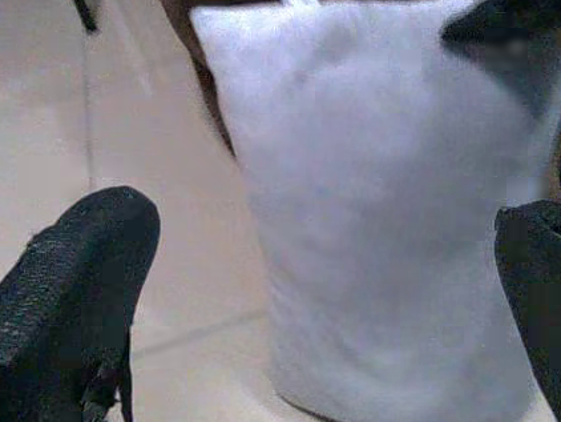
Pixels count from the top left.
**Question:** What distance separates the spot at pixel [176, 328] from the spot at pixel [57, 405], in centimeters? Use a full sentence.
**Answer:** Measured in 3D, the distance from the spot at pixel [176, 328] to the spot at pixel [57, 405] is 60.3 centimeters.

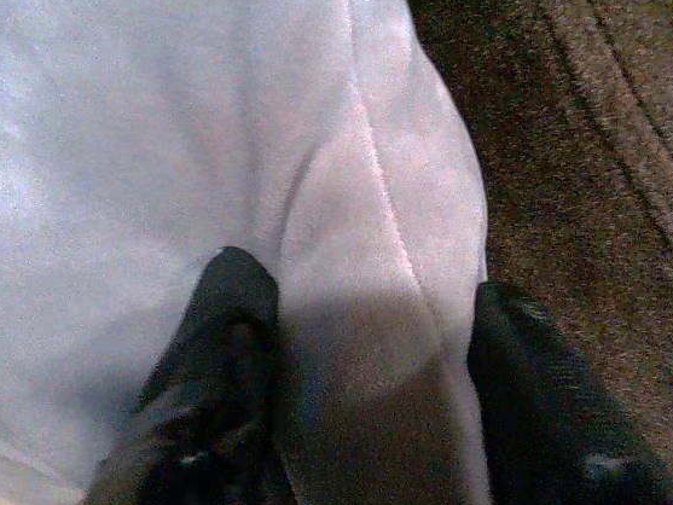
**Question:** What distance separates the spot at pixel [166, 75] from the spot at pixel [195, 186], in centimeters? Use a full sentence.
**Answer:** Measured in 3D, the distance from the spot at pixel [166, 75] to the spot at pixel [195, 186] is 2.0 centimeters.

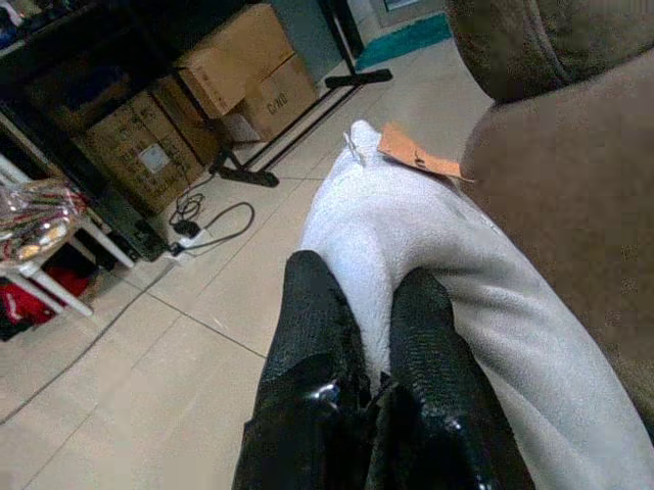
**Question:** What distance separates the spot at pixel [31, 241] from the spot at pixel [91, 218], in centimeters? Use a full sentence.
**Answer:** Measured in 3D, the distance from the spot at pixel [31, 241] to the spot at pixel [91, 218] is 18.7 centimeters.

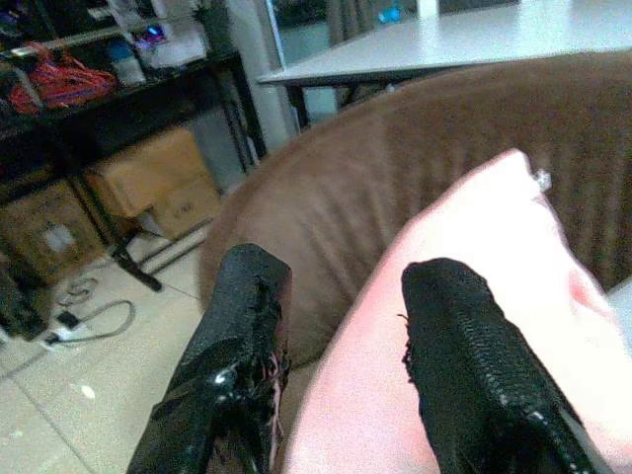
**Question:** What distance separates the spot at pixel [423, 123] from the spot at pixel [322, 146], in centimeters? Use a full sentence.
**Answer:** Measured in 3D, the distance from the spot at pixel [423, 123] to the spot at pixel [322, 146] is 14.4 centimeters.

